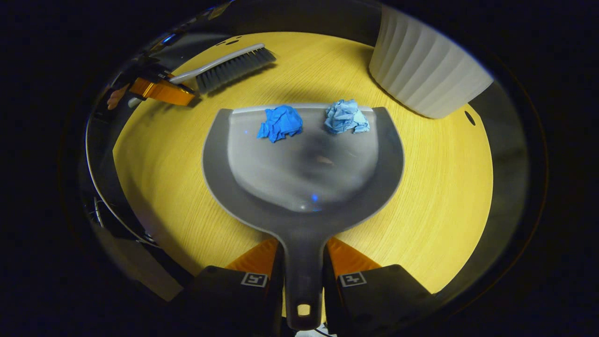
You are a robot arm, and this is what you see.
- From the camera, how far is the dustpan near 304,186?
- approximately 15.8 cm
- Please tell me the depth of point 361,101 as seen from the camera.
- approximately 18.4 cm
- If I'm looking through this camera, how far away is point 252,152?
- approximately 16.9 cm
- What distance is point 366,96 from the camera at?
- approximately 18.6 cm
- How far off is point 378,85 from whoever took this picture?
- approximately 19.2 cm
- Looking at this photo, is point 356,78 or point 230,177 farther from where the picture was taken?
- point 356,78
